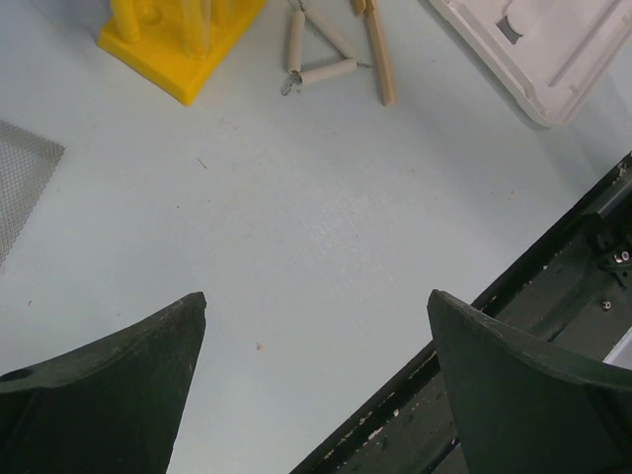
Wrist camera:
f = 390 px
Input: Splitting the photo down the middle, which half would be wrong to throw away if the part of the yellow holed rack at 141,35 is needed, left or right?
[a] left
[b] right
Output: [a]
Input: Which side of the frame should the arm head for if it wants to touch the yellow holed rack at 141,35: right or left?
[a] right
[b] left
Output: [b]
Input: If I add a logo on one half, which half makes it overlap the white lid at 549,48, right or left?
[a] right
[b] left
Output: [a]
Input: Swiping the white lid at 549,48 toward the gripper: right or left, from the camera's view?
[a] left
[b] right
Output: [a]
